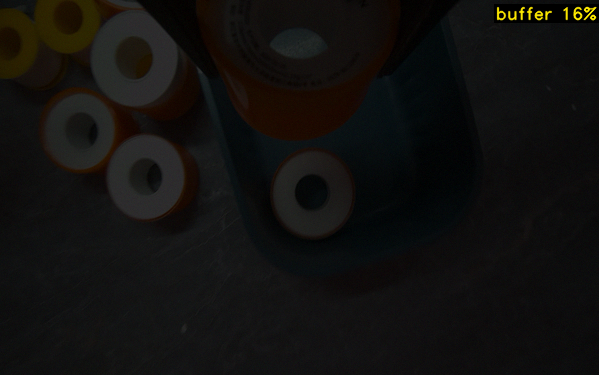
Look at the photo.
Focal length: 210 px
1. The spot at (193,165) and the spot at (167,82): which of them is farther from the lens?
The spot at (193,165)
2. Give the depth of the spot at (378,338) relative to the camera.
8.3 inches
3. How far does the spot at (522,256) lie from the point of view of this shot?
8.1 inches
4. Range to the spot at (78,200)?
8.5 inches
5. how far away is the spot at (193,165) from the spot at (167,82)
2.7 inches
